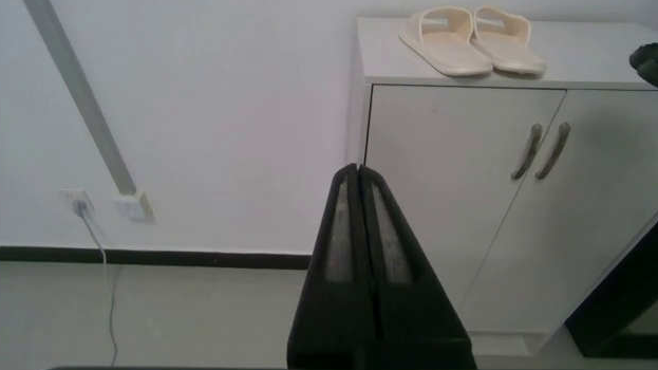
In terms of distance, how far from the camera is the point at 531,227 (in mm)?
512

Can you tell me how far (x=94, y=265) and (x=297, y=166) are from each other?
2.101 ft

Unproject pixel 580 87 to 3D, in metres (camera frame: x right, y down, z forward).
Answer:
(0.274, -0.107, 0.375)

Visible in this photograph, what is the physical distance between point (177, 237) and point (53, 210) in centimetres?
28.5

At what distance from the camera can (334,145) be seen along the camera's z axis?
695mm

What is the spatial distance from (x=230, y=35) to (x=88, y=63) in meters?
0.256

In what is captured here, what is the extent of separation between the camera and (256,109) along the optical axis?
64.7cm

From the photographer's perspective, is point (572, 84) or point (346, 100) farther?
point (346, 100)

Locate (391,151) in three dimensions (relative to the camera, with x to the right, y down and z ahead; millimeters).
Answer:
(75, -40, 418)

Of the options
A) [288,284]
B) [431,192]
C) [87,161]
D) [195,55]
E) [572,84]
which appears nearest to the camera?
[572,84]

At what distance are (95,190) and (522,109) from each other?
83.8cm

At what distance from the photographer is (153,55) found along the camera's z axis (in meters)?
0.584

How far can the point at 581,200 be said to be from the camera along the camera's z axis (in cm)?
48.0

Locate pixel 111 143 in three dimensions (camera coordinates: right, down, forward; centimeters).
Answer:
(-43.3, -8.3, 68.5)

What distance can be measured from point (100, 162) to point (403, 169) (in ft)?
2.085

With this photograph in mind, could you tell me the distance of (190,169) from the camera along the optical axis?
0.731 m

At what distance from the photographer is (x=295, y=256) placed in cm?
90.4

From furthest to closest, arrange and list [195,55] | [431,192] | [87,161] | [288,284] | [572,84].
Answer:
[288,284] → [87,161] → [195,55] → [431,192] → [572,84]

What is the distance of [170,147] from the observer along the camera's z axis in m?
0.697

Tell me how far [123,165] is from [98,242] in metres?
0.283

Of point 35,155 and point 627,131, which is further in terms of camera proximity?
point 35,155

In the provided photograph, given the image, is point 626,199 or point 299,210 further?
point 299,210

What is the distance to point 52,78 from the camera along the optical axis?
60.5cm
